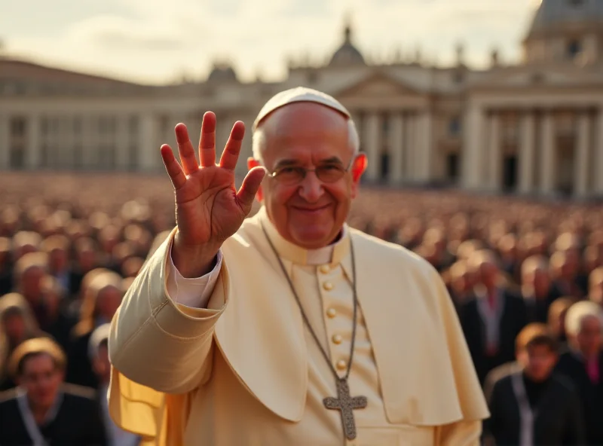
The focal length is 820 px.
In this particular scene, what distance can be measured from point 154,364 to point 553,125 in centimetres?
7047

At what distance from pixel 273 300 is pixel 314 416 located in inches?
18.4

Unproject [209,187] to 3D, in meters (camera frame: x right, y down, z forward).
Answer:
(-0.29, -0.11, 2.62)

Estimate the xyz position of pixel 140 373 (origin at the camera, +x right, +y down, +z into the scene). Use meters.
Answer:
(-0.53, 0.50, 2.73)

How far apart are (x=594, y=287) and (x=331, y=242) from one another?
6.88 metres

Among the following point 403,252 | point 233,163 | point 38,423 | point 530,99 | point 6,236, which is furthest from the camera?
point 530,99

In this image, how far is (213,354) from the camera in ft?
9.94

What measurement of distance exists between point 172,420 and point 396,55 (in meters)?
77.0

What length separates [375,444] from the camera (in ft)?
10.0

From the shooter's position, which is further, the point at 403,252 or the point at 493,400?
the point at 493,400

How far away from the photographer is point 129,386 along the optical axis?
9.98 ft

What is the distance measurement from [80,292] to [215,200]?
8047mm

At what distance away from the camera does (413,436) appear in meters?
3.19

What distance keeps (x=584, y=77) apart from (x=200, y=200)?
7025 cm

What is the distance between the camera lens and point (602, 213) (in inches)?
1127

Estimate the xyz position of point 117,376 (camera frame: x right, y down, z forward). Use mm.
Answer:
(-672, 561, 3014)

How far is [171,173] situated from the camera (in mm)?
2496

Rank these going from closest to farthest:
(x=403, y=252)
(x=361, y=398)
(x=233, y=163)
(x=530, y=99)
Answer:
(x=233, y=163) < (x=361, y=398) < (x=403, y=252) < (x=530, y=99)

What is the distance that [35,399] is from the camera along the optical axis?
18.7 ft

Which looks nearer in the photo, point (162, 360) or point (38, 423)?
point (162, 360)

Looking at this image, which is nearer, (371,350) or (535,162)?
(371,350)

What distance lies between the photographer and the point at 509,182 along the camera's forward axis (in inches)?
2830

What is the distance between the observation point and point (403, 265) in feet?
11.8
